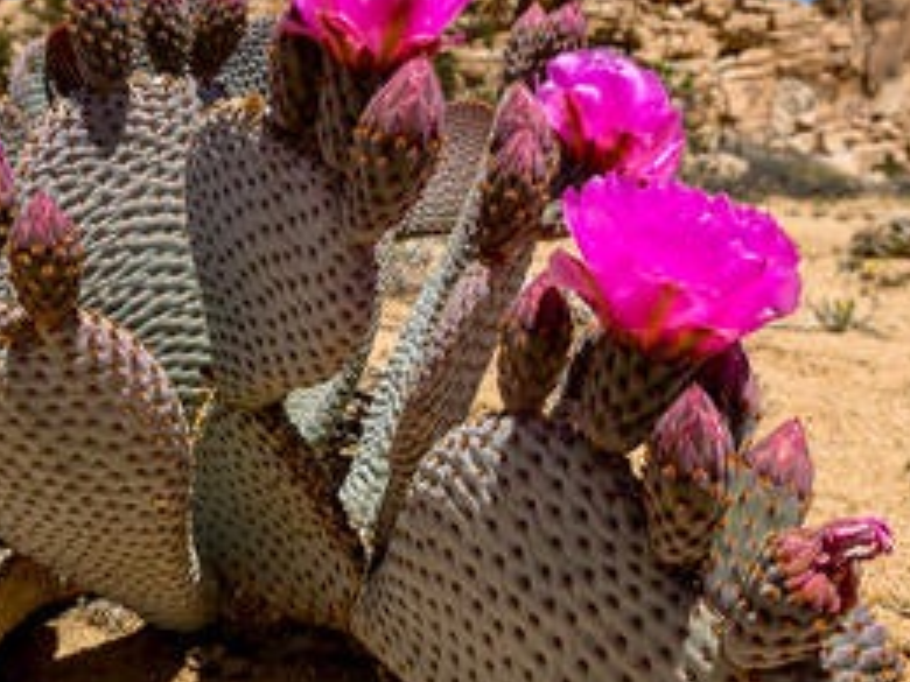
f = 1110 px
[request] How much length does the magenta cactus flower seen at (677,267) have?
[reply] ~7.4 centimeters
[request] What's the z-distance of the magenta cactus flower seen at (677,267) from the camera?
[reply] ~34.3 centimeters
